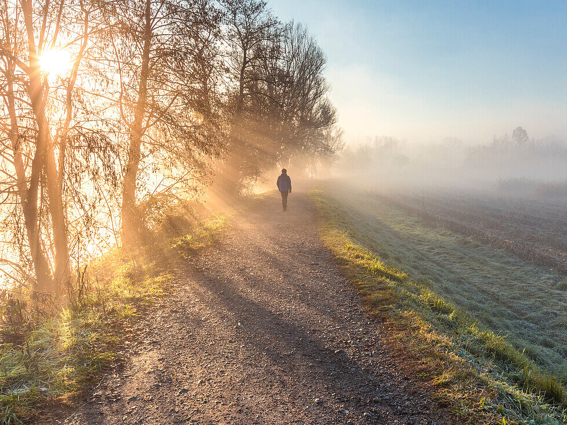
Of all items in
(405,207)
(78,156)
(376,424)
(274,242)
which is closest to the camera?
(376,424)

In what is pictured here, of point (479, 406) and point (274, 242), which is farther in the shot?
point (274, 242)

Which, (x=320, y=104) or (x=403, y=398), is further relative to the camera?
(x=320, y=104)

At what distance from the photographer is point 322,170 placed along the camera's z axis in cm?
7688

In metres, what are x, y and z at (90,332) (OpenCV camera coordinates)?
(-2.91, 1.81, 4.46)

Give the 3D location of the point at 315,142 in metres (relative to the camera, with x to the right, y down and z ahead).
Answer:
(3.96, -8.69, 37.03)

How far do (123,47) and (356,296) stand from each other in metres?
8.26

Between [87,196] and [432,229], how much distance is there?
1831 centimetres

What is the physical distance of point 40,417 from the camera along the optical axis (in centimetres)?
298

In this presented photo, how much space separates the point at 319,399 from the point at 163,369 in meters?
2.02

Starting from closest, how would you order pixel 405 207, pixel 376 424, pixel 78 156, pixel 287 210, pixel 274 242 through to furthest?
pixel 376 424
pixel 78 156
pixel 274 242
pixel 287 210
pixel 405 207

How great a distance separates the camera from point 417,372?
3761 mm

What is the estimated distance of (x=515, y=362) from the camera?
422 centimetres

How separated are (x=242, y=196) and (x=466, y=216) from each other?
16998mm

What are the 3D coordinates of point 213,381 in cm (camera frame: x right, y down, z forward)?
(-86, 206, 362)

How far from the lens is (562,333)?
7.76 meters

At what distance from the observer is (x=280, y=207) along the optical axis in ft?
52.2

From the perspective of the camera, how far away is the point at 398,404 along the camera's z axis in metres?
3.26

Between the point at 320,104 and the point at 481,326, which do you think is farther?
the point at 320,104

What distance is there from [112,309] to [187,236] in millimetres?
4751

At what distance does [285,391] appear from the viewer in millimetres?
3460

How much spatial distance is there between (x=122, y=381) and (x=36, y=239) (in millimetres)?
5178

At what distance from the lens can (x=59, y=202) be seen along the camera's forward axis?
261 inches
